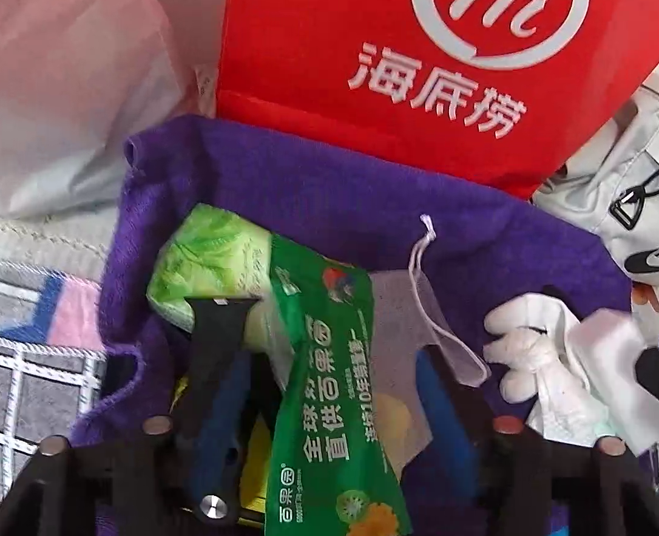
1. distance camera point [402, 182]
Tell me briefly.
21.1 centimeters from the camera.
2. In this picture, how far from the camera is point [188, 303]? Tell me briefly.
14.5 centimeters or so.
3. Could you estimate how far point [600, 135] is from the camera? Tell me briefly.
Close to 21.9 centimeters.
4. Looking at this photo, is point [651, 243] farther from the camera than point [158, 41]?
Yes
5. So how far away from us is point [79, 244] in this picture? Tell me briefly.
16.7 centimeters from the camera.
